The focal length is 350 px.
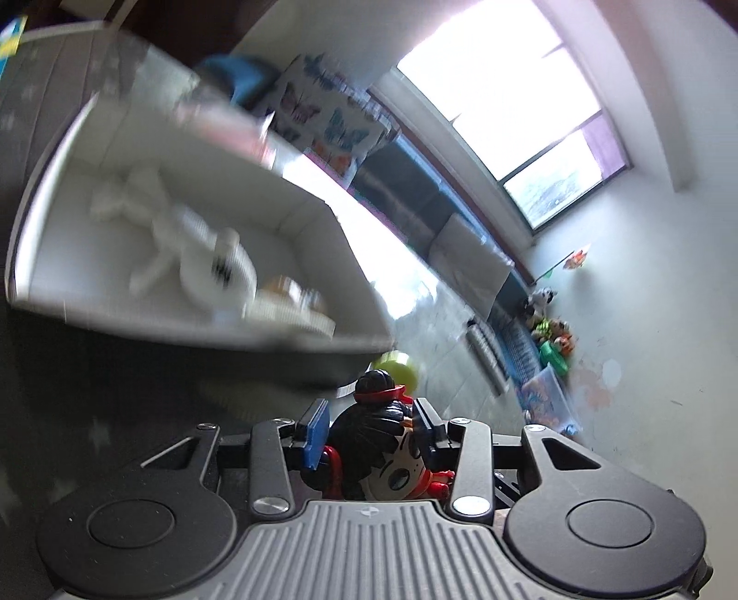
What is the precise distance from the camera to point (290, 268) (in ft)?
1.174

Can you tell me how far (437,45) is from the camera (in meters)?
1.941

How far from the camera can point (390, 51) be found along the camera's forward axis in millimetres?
1469

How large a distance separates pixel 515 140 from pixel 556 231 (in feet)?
3.099

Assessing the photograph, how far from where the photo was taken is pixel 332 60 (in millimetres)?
1365

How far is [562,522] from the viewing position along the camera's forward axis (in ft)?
0.168

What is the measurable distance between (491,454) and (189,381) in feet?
0.638

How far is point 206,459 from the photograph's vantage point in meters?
0.074

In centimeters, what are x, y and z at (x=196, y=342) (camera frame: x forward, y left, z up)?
(15.1, 8.4, -0.9)

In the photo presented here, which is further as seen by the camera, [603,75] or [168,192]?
[603,75]

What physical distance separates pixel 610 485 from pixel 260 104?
1709 mm

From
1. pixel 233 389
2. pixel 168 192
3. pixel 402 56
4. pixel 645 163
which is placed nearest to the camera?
pixel 233 389

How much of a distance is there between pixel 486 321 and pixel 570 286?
86.5 centimetres

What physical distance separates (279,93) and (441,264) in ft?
4.371

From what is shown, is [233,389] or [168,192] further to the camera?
[168,192]

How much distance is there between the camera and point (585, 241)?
2.505 meters

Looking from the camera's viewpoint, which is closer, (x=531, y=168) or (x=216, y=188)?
(x=216, y=188)

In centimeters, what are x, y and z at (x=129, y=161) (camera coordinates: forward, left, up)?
(21.1, 20.3, 13.7)

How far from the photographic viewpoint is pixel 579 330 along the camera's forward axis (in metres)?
2.207

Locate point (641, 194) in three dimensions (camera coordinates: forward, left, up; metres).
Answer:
(2.192, -2.419, 1.166)

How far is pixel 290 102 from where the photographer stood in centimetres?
131.5

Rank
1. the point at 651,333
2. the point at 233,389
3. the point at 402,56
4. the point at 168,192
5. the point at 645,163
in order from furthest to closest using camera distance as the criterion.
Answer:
the point at 645,163 > the point at 651,333 > the point at 402,56 > the point at 168,192 > the point at 233,389

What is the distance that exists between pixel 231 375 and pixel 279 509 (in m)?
0.175
